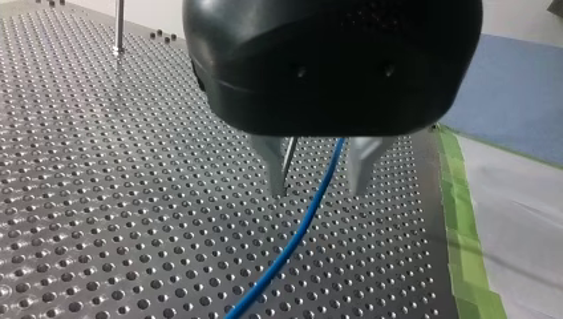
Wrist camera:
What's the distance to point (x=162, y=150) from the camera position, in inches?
18.3 inches

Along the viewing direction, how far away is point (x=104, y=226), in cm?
34.7 centimeters

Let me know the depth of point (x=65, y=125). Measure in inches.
18.0 inches

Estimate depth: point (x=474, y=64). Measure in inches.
40.6 inches

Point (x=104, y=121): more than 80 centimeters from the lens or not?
no

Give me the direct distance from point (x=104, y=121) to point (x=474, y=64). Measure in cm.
91.2 centimeters

